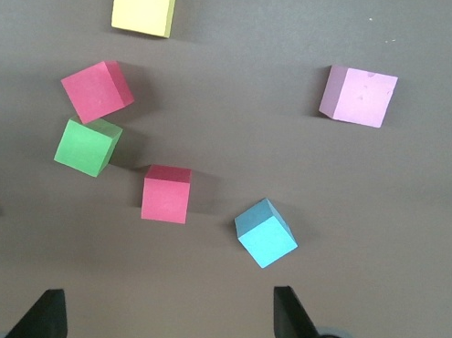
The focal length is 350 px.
To make the purple block @ (x=357, y=94) bump the light blue block @ (x=263, y=232) by a sideways shove, should the shove go leftward or rightward, as the camera sees it?
Options: rightward | leftward
leftward
If this photo were mirrored horizontally, would the green block @ (x=87, y=144) appear to the left or right of the purple block @ (x=357, y=94)?
Options: right | left
right
Trimming the image from the top edge downward, which of the green block @ (x=87, y=144) or the red-pink block @ (x=97, y=89) stays visible longer?
Options: the green block | the red-pink block
the green block
If a plate must go to the right of both the green block @ (x=87, y=144) and the light blue block @ (x=263, y=232) in the image, which one must it go beside, the green block @ (x=87, y=144) or the light blue block @ (x=263, y=232)?
Options: the light blue block | the green block
the light blue block
